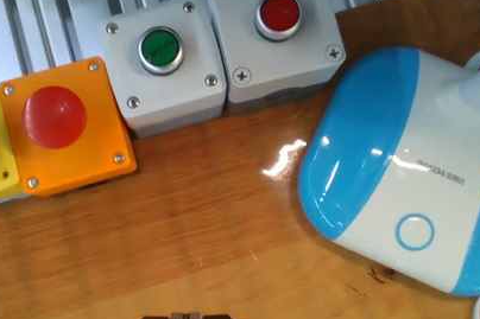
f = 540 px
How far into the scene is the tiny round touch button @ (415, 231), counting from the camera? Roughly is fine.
15 inches

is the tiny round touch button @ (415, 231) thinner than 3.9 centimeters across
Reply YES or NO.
YES

